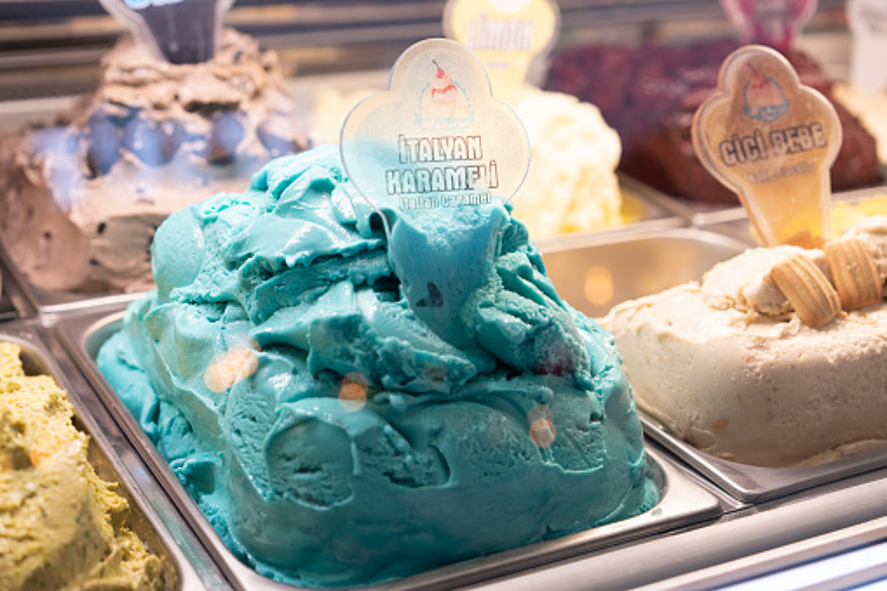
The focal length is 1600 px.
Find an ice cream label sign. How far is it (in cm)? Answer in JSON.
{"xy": [771, 145], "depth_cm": 86.7}
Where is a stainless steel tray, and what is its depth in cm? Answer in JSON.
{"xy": [631, 264], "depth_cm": 102.6}
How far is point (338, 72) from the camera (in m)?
1.174
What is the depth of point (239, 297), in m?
0.746
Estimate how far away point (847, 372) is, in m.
0.794
